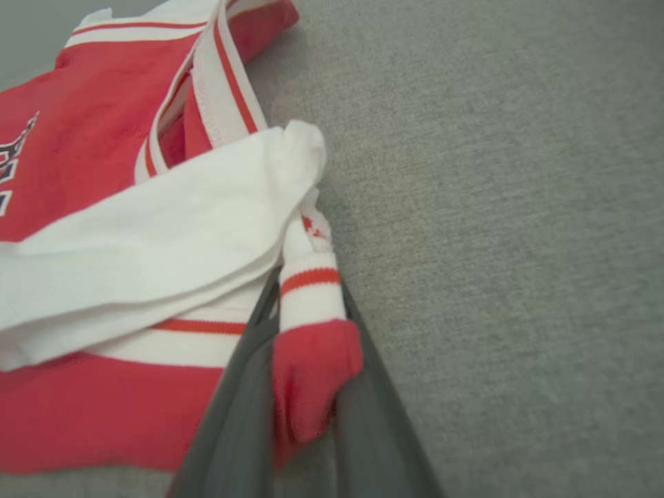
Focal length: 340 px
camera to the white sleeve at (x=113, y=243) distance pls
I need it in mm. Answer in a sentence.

The distance between the lens and the white sleeve at (x=113, y=243) is 97 mm.

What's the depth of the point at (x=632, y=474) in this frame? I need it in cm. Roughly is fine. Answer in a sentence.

Seen from the camera, the point at (x=632, y=474) lies at a depth of 7 cm.

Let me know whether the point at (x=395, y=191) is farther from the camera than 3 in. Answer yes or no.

Yes

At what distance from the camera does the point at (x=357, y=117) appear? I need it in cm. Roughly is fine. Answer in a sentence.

The point at (x=357, y=117) has a depth from the camera of 14 cm.

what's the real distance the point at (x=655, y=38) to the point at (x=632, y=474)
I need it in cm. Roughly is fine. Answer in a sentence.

The distance from the point at (x=655, y=38) to the point at (x=632, y=474) is 15 cm.

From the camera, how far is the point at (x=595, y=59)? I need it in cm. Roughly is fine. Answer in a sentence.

From where the picture was taken, the point at (x=595, y=59) is about 13 cm away.

